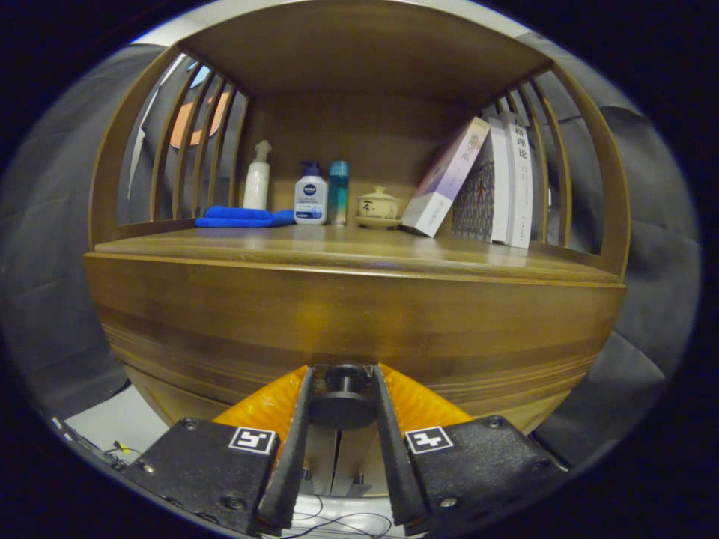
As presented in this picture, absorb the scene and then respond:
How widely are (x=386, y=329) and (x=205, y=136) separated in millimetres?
437

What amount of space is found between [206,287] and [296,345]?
0.07m

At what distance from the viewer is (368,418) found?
0.10 m

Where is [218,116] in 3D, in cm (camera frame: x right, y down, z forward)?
(-27.6, -35.7, 31.8)

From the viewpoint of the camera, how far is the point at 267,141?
401 mm

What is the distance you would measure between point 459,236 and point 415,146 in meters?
0.23

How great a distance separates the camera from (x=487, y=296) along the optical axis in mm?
138

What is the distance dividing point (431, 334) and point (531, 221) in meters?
0.29

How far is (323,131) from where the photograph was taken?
1.380 ft

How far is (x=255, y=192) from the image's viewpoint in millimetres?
405

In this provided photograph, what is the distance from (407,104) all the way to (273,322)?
546 millimetres

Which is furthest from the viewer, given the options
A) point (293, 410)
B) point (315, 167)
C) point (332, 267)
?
point (315, 167)

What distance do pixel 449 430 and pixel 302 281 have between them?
0.11m

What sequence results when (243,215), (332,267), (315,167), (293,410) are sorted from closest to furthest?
(293,410) < (332,267) < (243,215) < (315,167)

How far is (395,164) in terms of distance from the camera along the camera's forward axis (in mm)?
440

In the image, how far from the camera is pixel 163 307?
138 millimetres

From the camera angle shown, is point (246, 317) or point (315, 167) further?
point (315, 167)

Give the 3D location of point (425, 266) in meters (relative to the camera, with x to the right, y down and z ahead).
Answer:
(0.038, -0.002, 0.138)

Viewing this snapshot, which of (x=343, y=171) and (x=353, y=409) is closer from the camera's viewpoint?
(x=353, y=409)

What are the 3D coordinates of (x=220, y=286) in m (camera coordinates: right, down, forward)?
(-0.088, 0.012, 0.134)

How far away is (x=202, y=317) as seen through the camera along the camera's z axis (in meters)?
0.14

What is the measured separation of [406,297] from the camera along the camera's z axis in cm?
13.7
